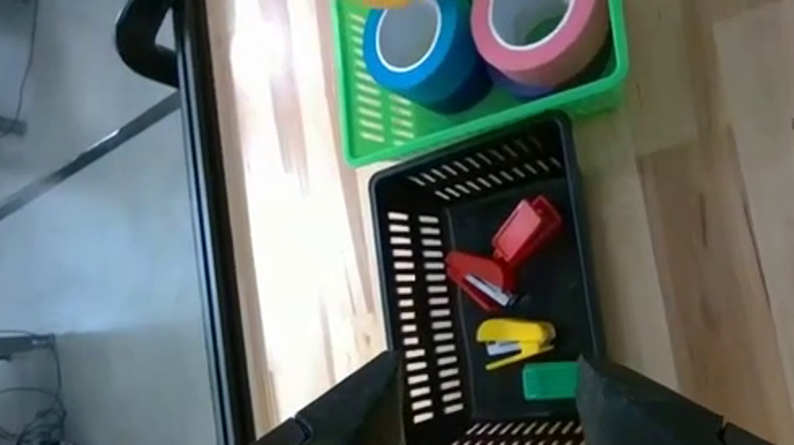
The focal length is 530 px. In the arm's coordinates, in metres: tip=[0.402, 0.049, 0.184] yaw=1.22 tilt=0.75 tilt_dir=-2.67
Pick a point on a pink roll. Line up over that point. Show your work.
Pink roll: pixel (540, 54)
Where the gripper would land: (669, 374)
Error right in the image ≈ -0.031 m
Error up in the image ≈ 0.141 m
Image right, in the arm's axes = (cos(yaw), sin(yaw)) = (cos(1.22), sin(1.22)) = (0.344, 0.939)
Image up, in the arm's axes = (-sin(yaw), cos(yaw)) = (-0.939, 0.344)
Move = error right × image right + error up × image up = -0.031 × (0.344, 0.939) + 0.141 × (-0.939, 0.344) = (-0.143, 0.019) m
Target = tip + move = (0.402, 0.049) + (-0.143, 0.019) = (0.259, 0.068) m
Distance to move = √((-0.143)² + 0.019²) = 0.144 m
Lined up to begin with (within 0.02 m)? 0.144 ≥ 0.02, so no
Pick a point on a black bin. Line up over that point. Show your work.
Black bin: pixel (446, 194)
Where the gripper would land: (669, 374)
Error right in the image ≈ -0.107 m
Error up in the image ≈ 0.100 m
Image right, in the arm's axes = (cos(yaw), sin(yaw)) = (cos(1.22), sin(1.22)) = (0.344, 0.939)
Image up, in the arm's axes = (-sin(yaw), cos(yaw)) = (-0.939, 0.344)
Move = error right × image right + error up × image up = -0.107 × (0.344, 0.939) + 0.100 × (-0.939, 0.344) = (-0.131, -0.066) m
Target = tip + move = (0.402, 0.049) + (-0.131, -0.066) = (0.271, -0.017) m
Distance to move = √((-0.131)² + (-0.066)²) = 0.147 m
Lined up to begin with (within 0.02 m)? 0.147 ≥ 0.02, so no
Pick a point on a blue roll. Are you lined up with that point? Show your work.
Blue roll: pixel (425, 63)
Where the gripper would land: (669, 374)
Error right in the image ≈ -0.090 m
Error up in the image ≈ 0.153 m
Image right, in the arm's axes = (cos(yaw), sin(yaw)) = (cos(1.22), sin(1.22)) = (0.344, 0.939)
Image up, in the arm's axes = (-sin(yaw), cos(yaw)) = (-0.939, 0.344)
Move = error right × image right + error up × image up = -0.090 × (0.344, 0.939) + 0.153 × (-0.939, 0.344) = (-0.175, -0.032) m
Target = tip + move = (0.402, 0.049) + (-0.175, -0.032) = (0.227, 0.017) m
Distance to move = √((-0.175)² + (-0.032)²) = 0.178 m
Lined up (within 0.02 m)? 0.178 ≥ 0.02, so no
